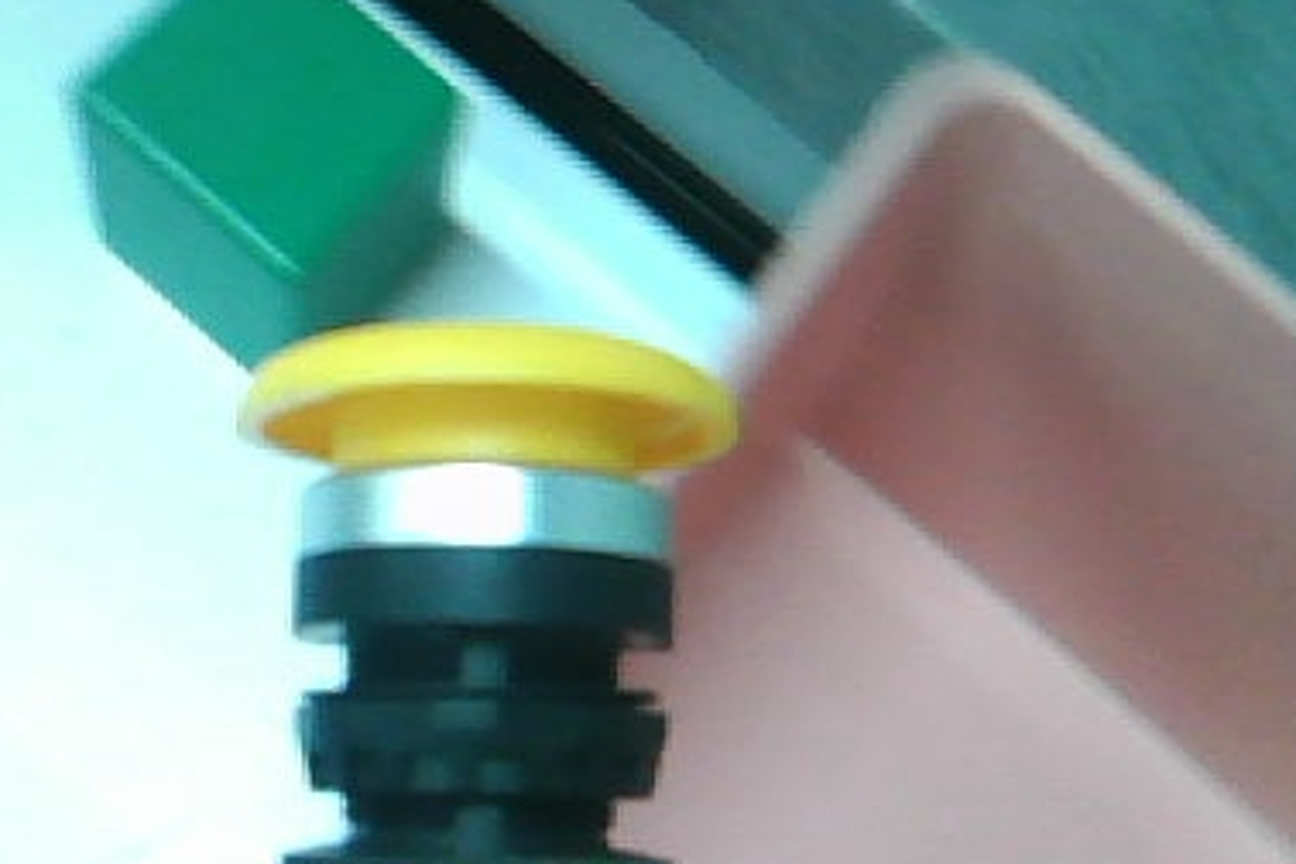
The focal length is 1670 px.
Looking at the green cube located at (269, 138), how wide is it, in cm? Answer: 6.3 cm
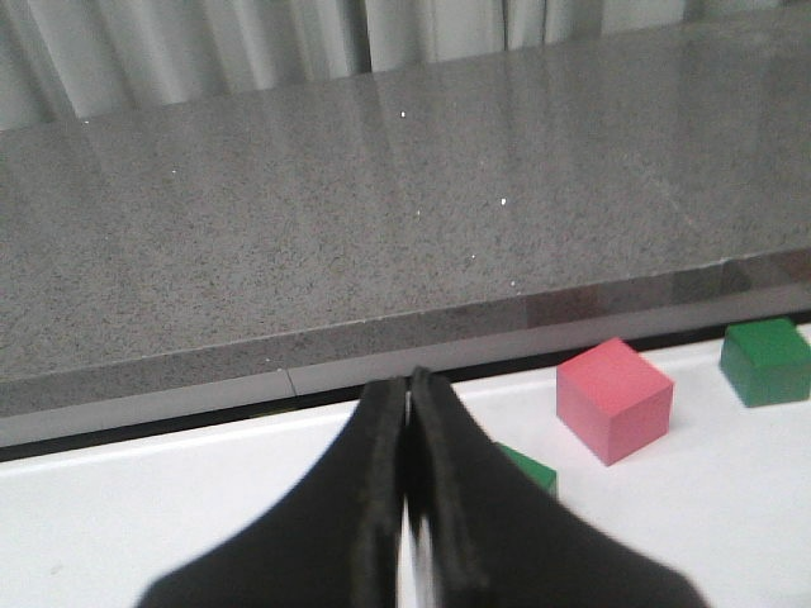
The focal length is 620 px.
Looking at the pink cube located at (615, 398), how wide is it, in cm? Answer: 8.4 cm
